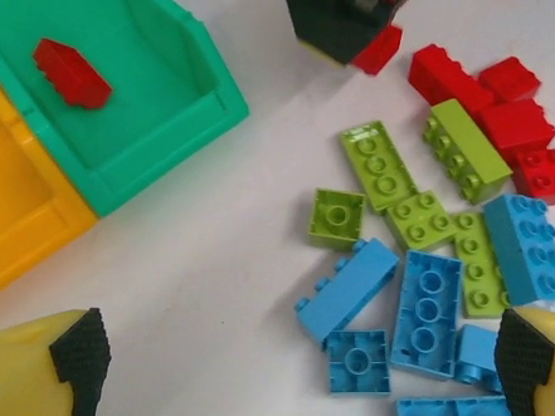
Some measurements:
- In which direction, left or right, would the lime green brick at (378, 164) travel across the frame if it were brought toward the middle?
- Left
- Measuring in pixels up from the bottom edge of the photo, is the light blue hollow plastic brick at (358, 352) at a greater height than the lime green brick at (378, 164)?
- No
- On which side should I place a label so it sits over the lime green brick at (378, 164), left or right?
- Right
